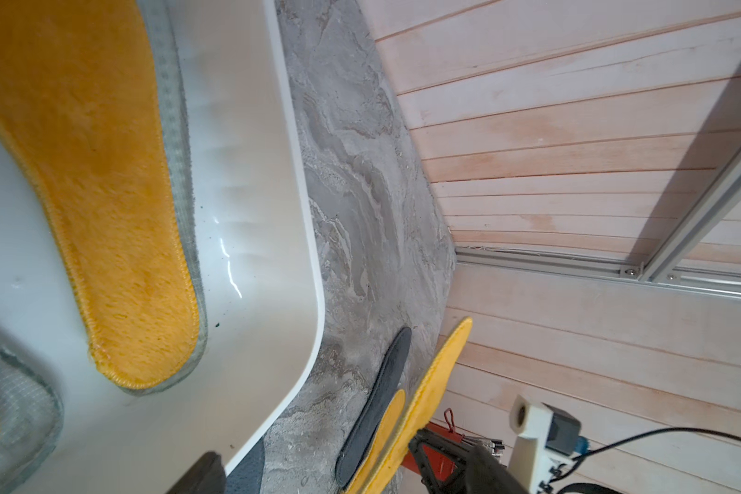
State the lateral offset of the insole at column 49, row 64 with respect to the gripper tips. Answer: 114 mm to the left
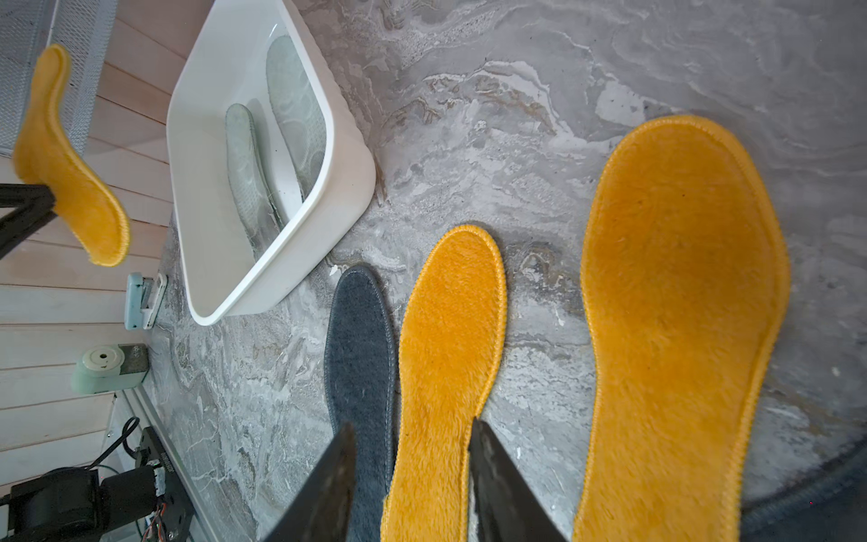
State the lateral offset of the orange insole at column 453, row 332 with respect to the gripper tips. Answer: 25 mm to the right
